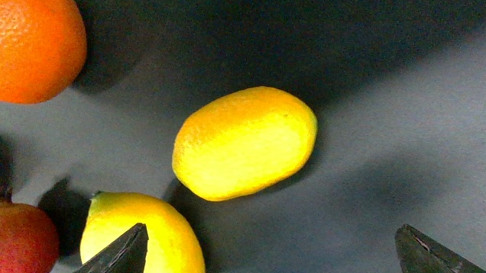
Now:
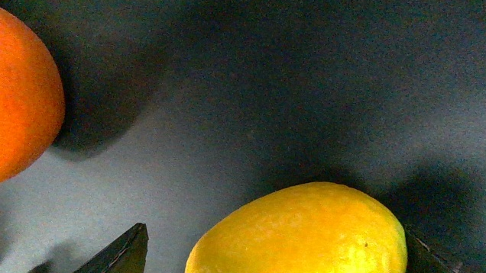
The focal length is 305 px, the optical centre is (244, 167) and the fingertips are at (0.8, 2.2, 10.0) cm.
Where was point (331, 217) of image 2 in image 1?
[267, 99]
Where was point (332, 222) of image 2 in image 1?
[267, 101]
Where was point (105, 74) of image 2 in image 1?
[119, 24]
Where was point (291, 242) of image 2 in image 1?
[242, 110]
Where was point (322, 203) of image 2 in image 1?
[264, 92]
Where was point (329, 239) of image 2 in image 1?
[264, 109]
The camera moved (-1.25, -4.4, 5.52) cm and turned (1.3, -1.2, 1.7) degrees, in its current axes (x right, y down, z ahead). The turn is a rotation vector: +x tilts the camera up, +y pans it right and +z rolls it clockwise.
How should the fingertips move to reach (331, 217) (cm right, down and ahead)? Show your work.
Match in image 1: (267, 99)
Lens distortion: small
Corrected for the turn = (267, 99) rotated by (-1.3, 1.2, -1.7) degrees = (271, 105)
Parallax in y = 105 - 217 = -112 px
Pixels from centre = 105 - 167 = -62 px
Depth = (focal length * move down - pixels from centre * move ahead) / parallax = (305 * (-4.4) - (-62) * 5.52) / (-112) = (-1342 - (-342.24)) / (-112) = -999.76 / (-112) = 8.9 cm
Right of the camera = (x - centre x) * depth / focal length = (331 - 244) * 8.9 / 305 = 2.5 cm
Down from the camera = (y - centre y) * depth / focal length = (217 - 167) * 8.9 / 305 = 1.5 cm
From the fingertips = (right, down, depth) - fingertips = (2.5, 1.5, 8.9) - (0.8, 2.2, 10.0) = (1.7, -0.7, -1.1) cm
Is that point where the fingertips would close? maybe
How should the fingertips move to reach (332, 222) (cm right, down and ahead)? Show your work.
Match in image 1: (267, 101)
Lens distortion: small
Corrected for the turn = (267, 101) rotated by (-1.3, 1.2, -1.7) degrees = (271, 107)
Parallax in y = 107 - 222 = -115 px
Pixels from centre = 107 - 167 = -60 px
Depth = (focal length * move down - pixels from centre * move ahead) / parallax = (305 * (-4.4) - (-60) * 5.52) / (-115) = (-1342 - (-331.2)) / (-115) = -1010.8 / (-115) = 8.8 cm
Right of the camera = (x - centre x) * depth / focal length = (332 - 244) * 8.8 / 305 = 2.5 cm
Down from the camera = (y - centre y) * depth / focal length = (222 - 167) * 8.8 / 305 = 1.6 cm
From the fingertips = (right, down, depth) - fingertips = (2.5, 1.6, 8.8) - (0.8, 2.2, 10.0) = (1.7, -0.6, -1.2) cm
Is that point where the fingertips would close? maybe
